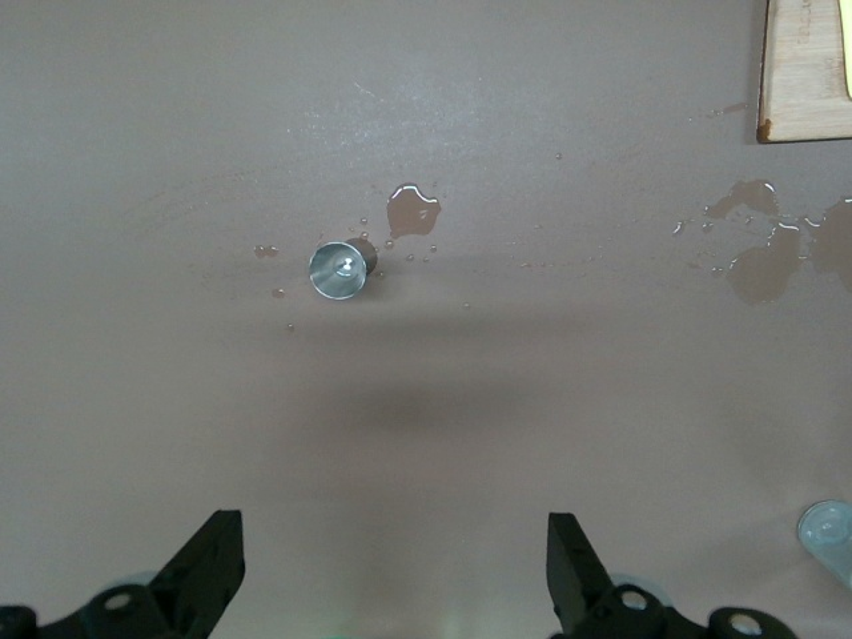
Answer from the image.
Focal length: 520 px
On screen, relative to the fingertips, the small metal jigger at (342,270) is higher.
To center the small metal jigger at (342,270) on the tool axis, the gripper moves 79 mm to the left and 86 mm up.
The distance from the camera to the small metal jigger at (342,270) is 523 mm.
